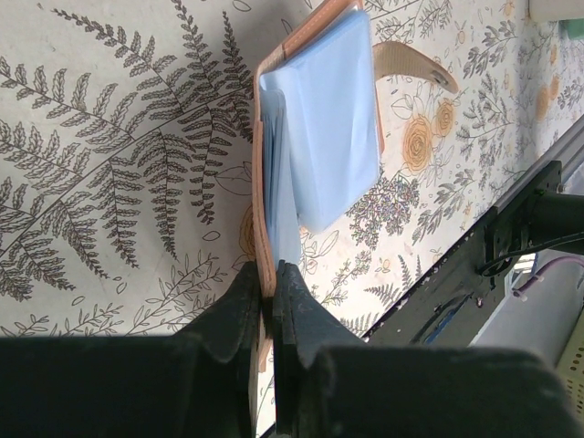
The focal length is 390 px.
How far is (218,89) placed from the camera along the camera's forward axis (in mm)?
175

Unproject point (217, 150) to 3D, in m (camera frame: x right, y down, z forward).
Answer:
(-0.034, -0.032, 0.179)

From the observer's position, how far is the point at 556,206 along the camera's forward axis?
41.8 cm

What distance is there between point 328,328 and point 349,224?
17.2 cm

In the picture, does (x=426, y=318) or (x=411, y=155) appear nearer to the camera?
(x=411, y=155)

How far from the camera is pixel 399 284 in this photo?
0.305m

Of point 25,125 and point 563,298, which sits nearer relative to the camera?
point 25,125

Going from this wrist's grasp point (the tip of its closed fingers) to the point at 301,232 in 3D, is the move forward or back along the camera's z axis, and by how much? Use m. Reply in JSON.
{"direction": "forward", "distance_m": 0.075}

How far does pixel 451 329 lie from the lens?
37.4 centimetres

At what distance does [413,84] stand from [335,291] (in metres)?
0.154

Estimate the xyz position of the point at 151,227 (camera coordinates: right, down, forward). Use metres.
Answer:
(-0.059, 0.004, 0.163)

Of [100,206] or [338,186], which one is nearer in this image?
[100,206]

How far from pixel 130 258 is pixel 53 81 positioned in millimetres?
71

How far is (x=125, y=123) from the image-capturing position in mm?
150

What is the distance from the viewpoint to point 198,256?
0.181m

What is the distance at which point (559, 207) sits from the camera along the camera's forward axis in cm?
41.6

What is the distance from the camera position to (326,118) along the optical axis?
0.571 ft

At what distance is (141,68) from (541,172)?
1.589ft

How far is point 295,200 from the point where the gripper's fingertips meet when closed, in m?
0.046

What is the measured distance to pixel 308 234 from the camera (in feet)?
0.749

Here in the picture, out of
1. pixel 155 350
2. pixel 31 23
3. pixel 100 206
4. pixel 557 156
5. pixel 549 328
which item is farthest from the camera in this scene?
pixel 549 328

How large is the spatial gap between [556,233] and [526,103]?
140mm

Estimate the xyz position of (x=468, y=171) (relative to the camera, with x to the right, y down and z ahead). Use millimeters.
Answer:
(157, -43, 355)

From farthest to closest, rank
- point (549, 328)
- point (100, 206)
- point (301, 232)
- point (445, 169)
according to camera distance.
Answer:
point (549, 328) > point (445, 169) > point (301, 232) > point (100, 206)

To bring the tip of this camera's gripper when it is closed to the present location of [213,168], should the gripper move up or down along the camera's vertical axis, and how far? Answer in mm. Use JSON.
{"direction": "up", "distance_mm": 43}

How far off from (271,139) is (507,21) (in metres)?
0.327

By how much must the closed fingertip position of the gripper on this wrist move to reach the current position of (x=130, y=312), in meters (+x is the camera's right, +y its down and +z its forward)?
(-0.060, 0.019, 0.014)
